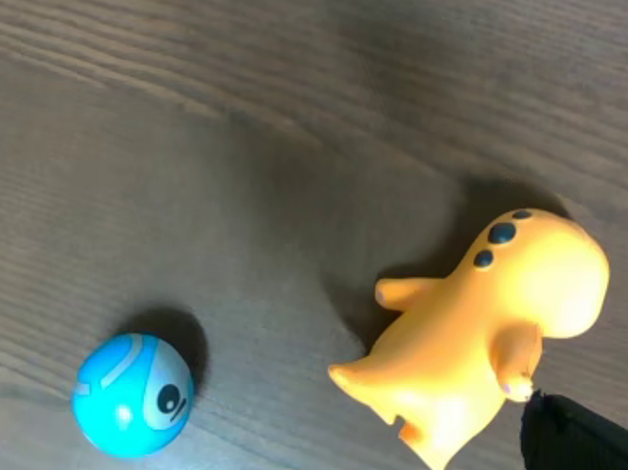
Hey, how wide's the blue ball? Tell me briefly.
The span of the blue ball from edge to edge is 5.6 cm.

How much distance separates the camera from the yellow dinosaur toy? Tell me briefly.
The camera sees the yellow dinosaur toy at a depth of 25.7 cm.

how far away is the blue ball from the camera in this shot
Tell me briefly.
The distance between the lens and the blue ball is 26.1 cm.

